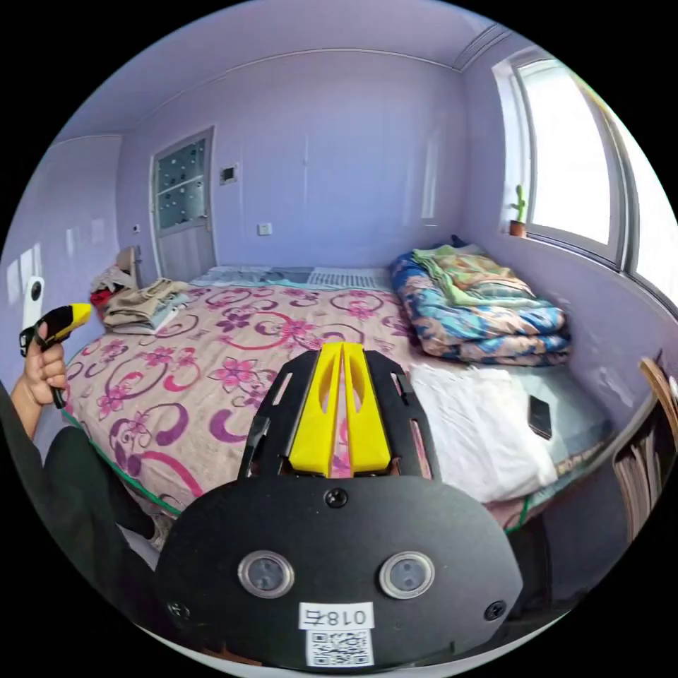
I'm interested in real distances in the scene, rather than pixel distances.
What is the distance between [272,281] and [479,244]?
138.3 cm

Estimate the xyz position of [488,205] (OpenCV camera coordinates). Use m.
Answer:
(0.968, -0.916, 0.881)

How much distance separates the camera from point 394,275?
3.656 feet

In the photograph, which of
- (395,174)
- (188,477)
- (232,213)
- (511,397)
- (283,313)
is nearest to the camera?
(188,477)

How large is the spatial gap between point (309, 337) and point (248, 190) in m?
1.437

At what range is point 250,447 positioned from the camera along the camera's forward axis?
6.2 centimetres

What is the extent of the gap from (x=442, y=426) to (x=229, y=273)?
1556mm

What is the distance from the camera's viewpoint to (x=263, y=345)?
55.2 centimetres

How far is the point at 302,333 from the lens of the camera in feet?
2.048

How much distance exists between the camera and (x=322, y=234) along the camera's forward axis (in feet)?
4.472

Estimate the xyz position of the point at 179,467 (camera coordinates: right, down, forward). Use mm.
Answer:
(-273, 206, 232)

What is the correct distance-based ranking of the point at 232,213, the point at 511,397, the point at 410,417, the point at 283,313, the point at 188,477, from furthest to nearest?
the point at 232,213, the point at 283,313, the point at 511,397, the point at 188,477, the point at 410,417

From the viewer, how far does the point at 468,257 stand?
0.865 metres

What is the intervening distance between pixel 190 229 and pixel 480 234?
2345mm

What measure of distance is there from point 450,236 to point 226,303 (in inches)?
63.64

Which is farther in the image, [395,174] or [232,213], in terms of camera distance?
[232,213]

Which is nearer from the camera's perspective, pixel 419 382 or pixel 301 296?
pixel 419 382

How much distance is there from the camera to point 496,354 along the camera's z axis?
0.478 m

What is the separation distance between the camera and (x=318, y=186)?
1.165 m

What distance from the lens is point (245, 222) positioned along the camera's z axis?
1305mm

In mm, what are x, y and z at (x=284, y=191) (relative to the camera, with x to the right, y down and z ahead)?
(-413, -1148, 1183)

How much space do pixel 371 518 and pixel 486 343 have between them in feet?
1.985

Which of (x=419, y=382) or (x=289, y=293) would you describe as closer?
(x=419, y=382)
